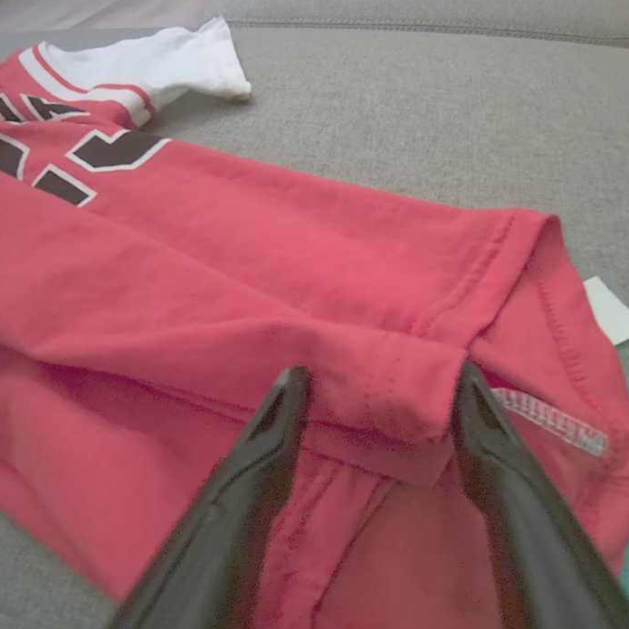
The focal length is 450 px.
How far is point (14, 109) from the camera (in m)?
0.185
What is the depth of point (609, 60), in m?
0.282
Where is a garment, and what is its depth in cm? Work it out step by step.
Pixel: (71, 300)
Edge pixels: (111, 595), (269, 166)
Apparent size = sqrt((269 - 111)^2 + (595 - 166)^2) = 457 px
Physical size: about 14.6 cm
Depth = focal length * physical size / apparent size = 450 * 14.6 / 457 = 14.4 cm
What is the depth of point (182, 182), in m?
0.167
